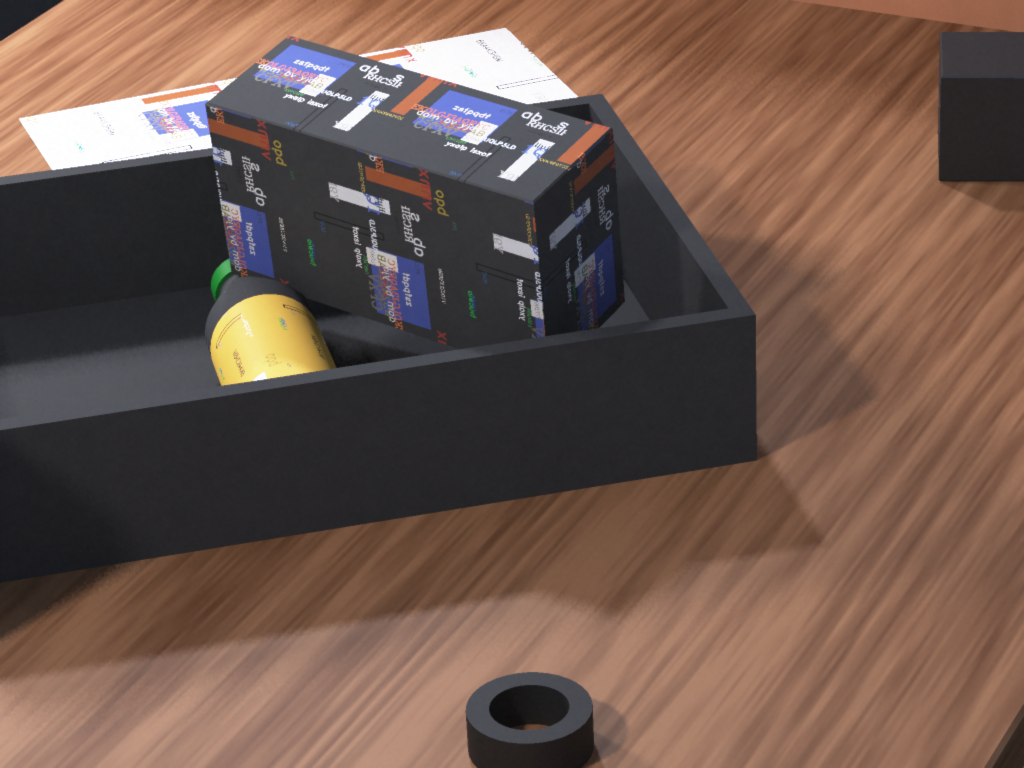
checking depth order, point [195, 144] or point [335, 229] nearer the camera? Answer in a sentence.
Point [335, 229] is closest.

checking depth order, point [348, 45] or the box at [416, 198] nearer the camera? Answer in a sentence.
The box at [416, 198] is closest.

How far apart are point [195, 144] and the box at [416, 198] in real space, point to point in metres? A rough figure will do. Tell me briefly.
About 0.4 metres apart.

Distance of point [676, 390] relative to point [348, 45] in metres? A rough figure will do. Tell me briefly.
Estimated: 0.5 metres.

